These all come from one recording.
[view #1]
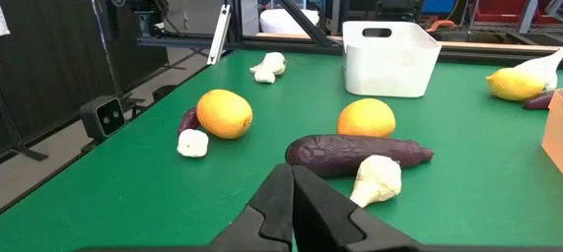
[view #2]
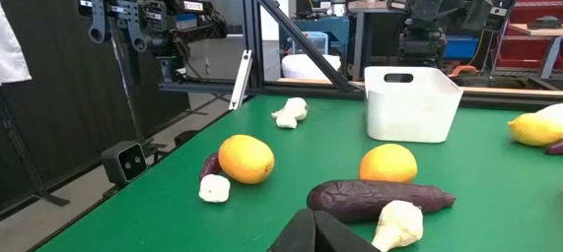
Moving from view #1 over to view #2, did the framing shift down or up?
Up
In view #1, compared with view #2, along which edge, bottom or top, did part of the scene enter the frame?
Bottom
